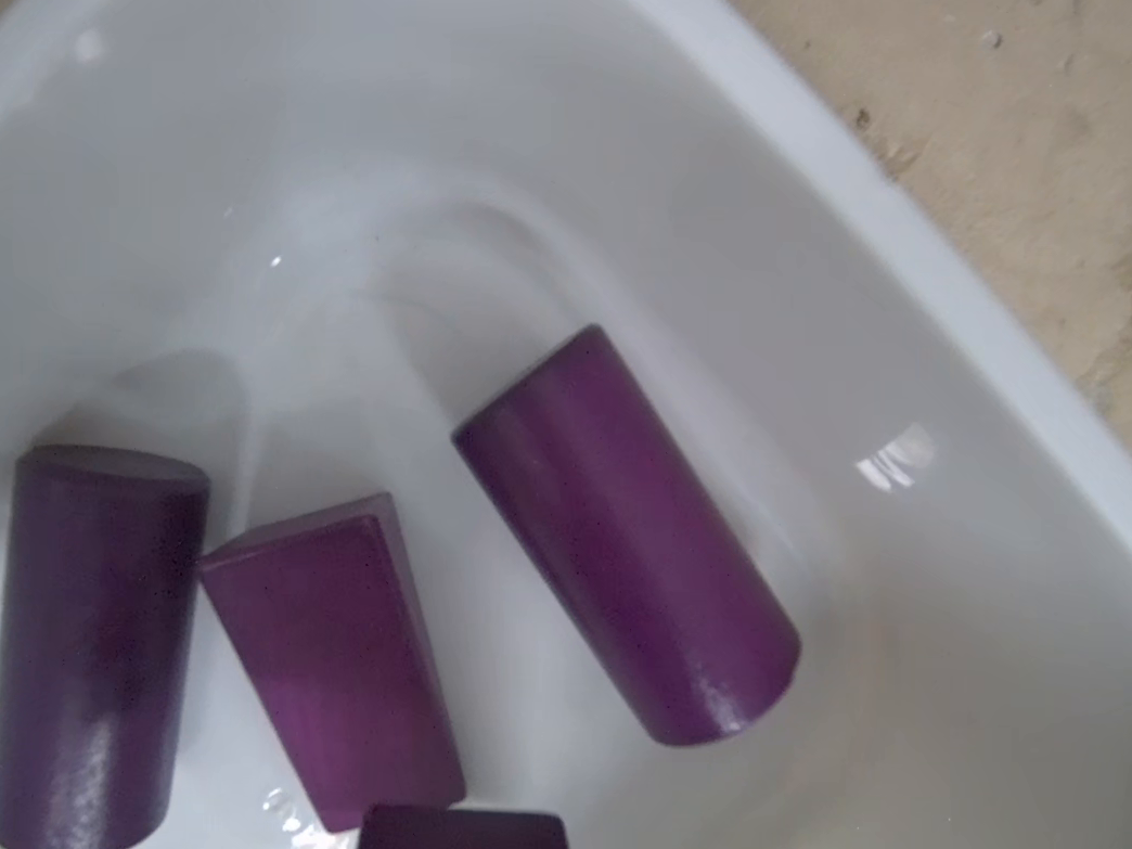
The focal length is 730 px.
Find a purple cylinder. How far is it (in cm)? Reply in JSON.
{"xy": [575, 459], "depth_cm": 10.5}
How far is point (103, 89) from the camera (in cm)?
7.5
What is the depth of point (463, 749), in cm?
14.3
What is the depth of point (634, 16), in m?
0.066
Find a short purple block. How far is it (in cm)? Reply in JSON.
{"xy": [307, 584], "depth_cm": 11.5}
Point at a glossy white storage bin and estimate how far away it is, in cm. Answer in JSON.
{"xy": [278, 259], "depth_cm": 12.9}
